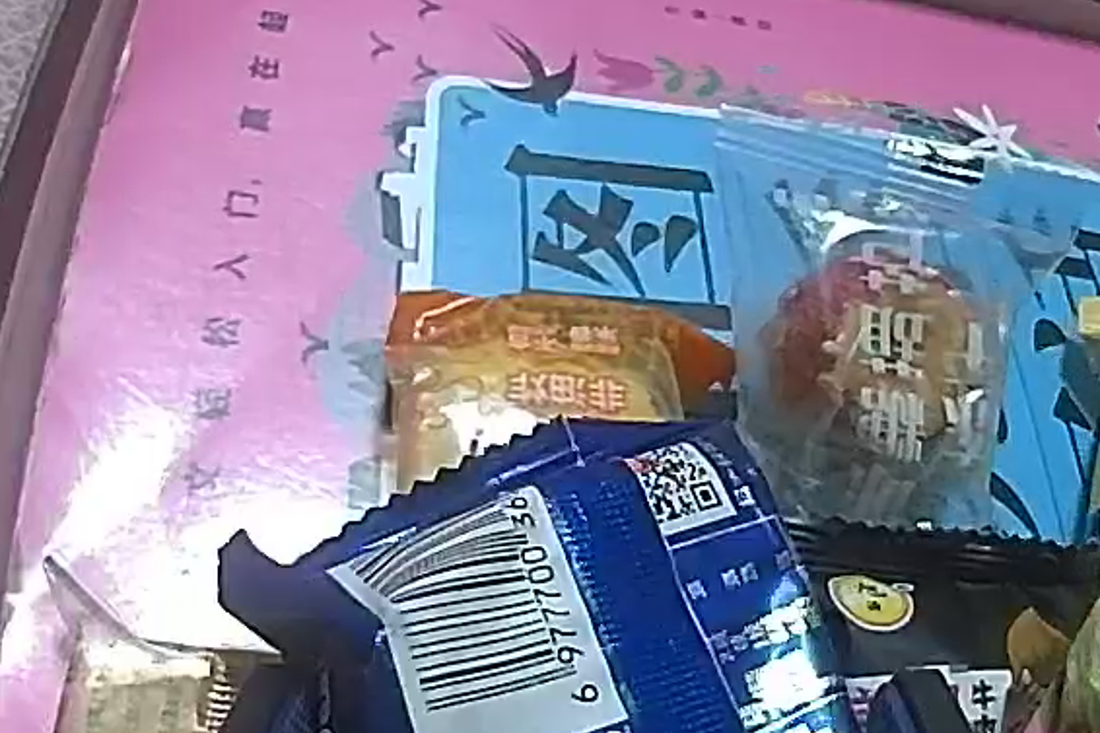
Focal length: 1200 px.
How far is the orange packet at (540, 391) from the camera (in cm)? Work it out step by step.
Physical span ≈ 4.8 cm
Endpoints: (384, 389), (725, 394)
Apparent span = √((725 - 384)² + (394 - 389)²) = 341 px
Depth = focal length × physical span / apparent span = 1200 × 4.8 / 341 = 16.9 cm
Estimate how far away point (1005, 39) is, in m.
0.273
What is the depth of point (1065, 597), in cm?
15.5
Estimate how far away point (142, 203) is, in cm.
18.6
